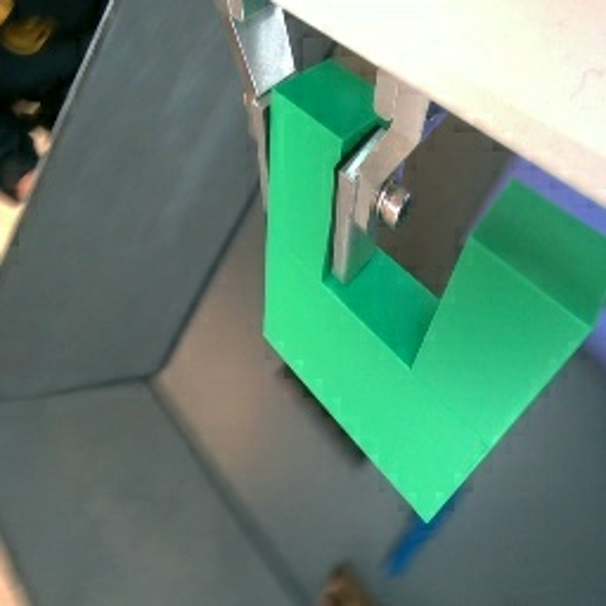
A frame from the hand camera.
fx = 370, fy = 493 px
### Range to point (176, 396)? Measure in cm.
50.7 cm

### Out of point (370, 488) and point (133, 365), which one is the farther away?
point (133, 365)

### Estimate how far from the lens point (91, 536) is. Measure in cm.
41.6 cm

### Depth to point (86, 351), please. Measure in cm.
47.9 cm

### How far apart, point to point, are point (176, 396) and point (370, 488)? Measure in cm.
27.2 cm

